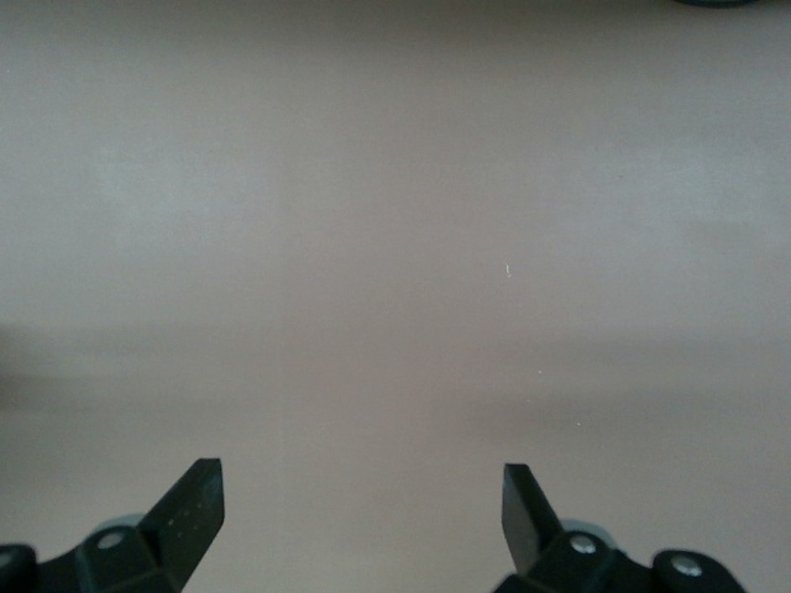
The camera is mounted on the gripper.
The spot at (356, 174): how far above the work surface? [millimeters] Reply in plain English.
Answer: Its height is 0 mm.
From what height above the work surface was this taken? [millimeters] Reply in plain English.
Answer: The camera is at 544 mm.
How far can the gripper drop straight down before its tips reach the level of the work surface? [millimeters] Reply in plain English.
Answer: The drop is 387 mm.
